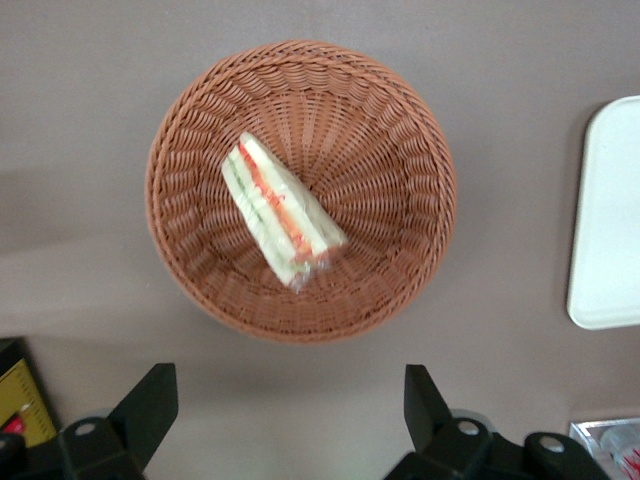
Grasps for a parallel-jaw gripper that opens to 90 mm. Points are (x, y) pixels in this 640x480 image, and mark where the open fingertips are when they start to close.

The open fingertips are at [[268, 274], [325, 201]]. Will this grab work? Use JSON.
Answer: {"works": true}

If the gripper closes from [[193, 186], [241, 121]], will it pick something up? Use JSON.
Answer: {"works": false, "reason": "slips"}

